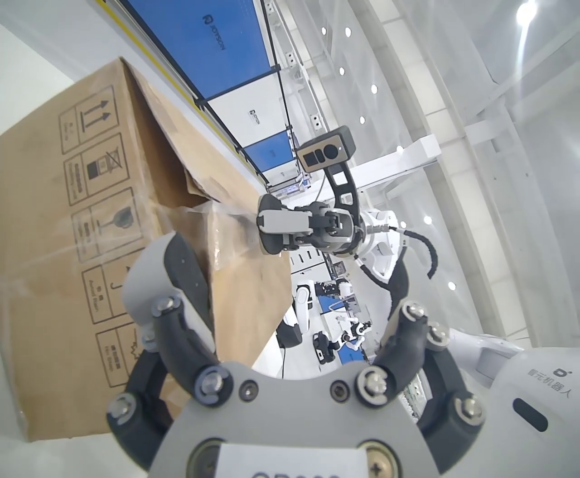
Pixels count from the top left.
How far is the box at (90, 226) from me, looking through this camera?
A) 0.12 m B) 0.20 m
A)
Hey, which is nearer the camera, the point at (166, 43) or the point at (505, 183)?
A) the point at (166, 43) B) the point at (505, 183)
A)
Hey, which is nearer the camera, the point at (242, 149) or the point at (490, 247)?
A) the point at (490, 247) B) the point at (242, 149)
B)
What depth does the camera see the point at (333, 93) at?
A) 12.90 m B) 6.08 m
B)
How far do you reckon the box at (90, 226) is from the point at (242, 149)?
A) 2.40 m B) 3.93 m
B)
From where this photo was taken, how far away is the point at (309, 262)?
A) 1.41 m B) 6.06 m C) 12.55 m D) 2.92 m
D)
